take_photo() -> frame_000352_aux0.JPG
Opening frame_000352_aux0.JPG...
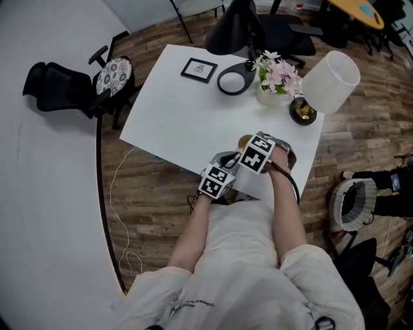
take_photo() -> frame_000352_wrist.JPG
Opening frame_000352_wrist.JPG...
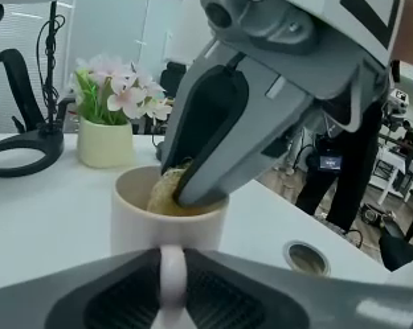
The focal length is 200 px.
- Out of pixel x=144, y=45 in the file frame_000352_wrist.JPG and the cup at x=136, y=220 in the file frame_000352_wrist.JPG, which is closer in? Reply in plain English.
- Looks like the cup at x=136, y=220 in the file frame_000352_wrist.JPG.
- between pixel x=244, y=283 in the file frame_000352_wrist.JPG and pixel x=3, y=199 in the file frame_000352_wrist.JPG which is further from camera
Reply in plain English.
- Pixel x=3, y=199 in the file frame_000352_wrist.JPG sits farther back.
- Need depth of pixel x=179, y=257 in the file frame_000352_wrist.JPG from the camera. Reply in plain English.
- I'd estimate 10.4 centimetres.
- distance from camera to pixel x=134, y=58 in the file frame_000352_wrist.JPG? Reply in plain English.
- Roughly 233.9 centimetres from the viewpoint.
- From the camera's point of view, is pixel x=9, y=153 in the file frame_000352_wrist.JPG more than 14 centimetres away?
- yes
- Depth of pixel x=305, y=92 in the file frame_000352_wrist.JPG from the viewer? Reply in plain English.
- Roughly 8.4 centimetres from the viewpoint.
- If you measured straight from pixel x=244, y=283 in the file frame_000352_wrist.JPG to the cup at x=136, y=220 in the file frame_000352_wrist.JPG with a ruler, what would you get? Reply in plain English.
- 6.9 centimetres or so.
